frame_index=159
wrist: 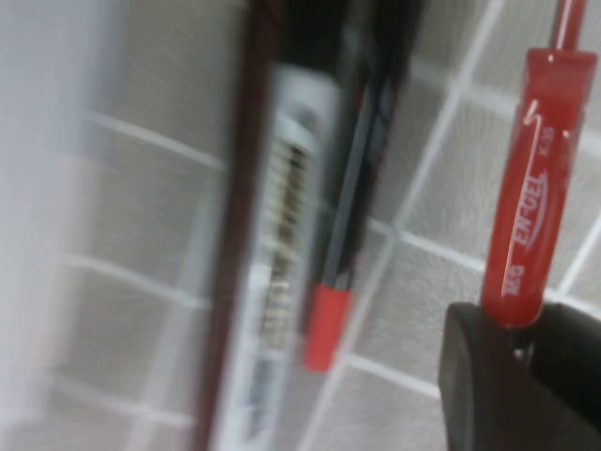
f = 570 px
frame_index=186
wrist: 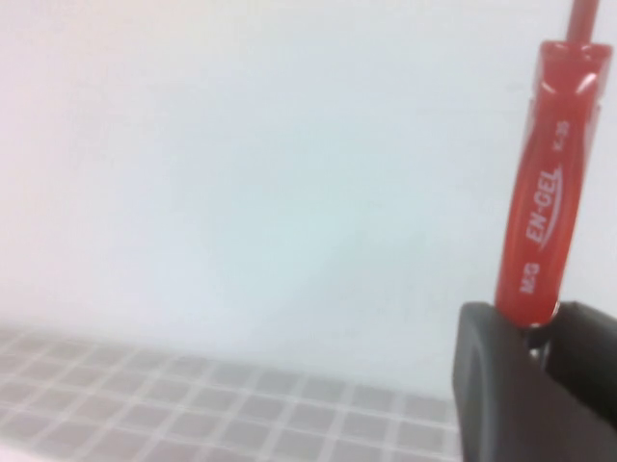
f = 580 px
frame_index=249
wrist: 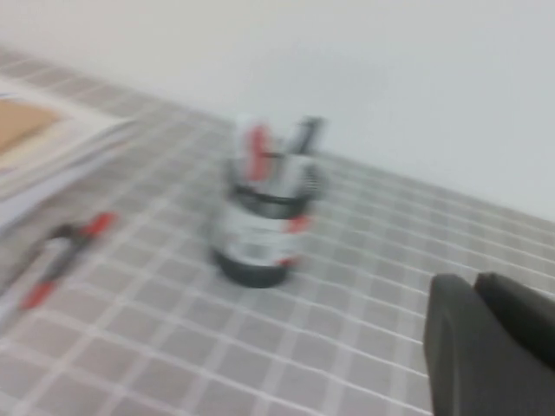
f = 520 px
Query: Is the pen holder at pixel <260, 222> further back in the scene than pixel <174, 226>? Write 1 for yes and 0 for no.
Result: 0
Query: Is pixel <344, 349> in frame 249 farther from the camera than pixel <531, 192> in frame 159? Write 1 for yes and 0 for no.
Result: 1
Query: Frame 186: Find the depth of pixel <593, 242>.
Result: 417 millimetres
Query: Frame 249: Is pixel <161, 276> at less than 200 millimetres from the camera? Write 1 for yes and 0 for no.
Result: 0
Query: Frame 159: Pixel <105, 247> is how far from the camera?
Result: 174 millimetres
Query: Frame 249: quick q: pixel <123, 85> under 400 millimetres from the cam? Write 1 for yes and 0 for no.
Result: 0
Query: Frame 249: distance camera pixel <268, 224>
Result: 454 millimetres
